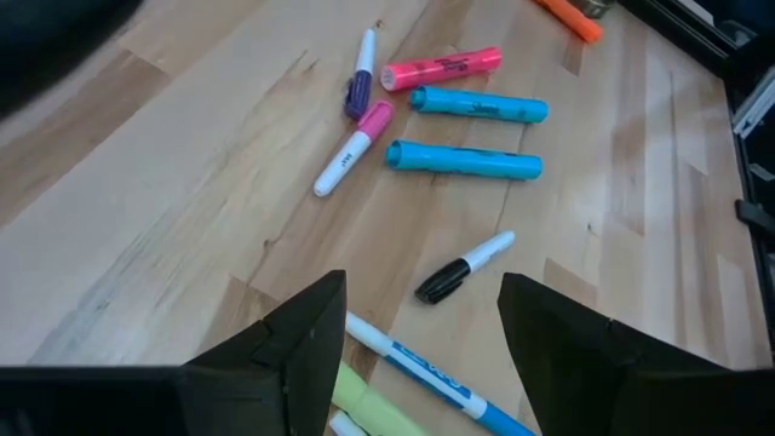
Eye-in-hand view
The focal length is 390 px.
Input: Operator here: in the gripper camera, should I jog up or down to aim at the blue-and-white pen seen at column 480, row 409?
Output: Down.
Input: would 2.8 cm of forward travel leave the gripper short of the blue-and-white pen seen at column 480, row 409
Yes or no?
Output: Yes.
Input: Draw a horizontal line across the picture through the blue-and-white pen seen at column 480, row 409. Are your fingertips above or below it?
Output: Above.
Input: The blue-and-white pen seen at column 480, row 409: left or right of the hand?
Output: Right.
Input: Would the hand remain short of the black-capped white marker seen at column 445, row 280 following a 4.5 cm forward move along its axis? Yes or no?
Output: Yes.
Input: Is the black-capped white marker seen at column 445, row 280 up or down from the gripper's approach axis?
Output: Down.
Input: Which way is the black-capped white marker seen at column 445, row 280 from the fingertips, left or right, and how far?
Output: 2.1 cm right.
